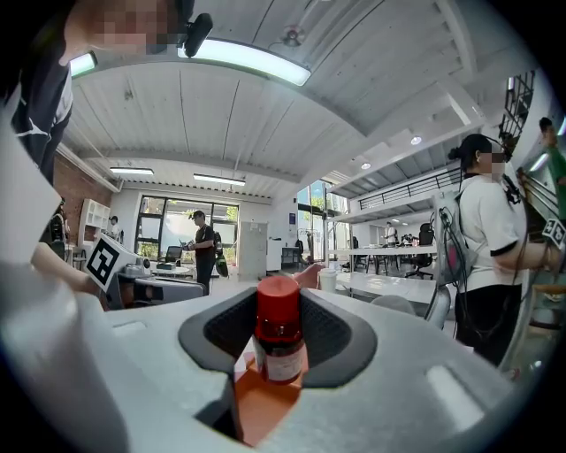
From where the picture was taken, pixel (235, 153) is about 8 ft away.
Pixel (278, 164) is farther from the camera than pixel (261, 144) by 2 ft.
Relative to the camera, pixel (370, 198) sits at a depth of 21 ft.
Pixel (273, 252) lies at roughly 14 ft from the camera.
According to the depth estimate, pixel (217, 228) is 15 ft from the camera.
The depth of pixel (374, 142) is 5 ft.
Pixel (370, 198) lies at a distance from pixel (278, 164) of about 20 ft.
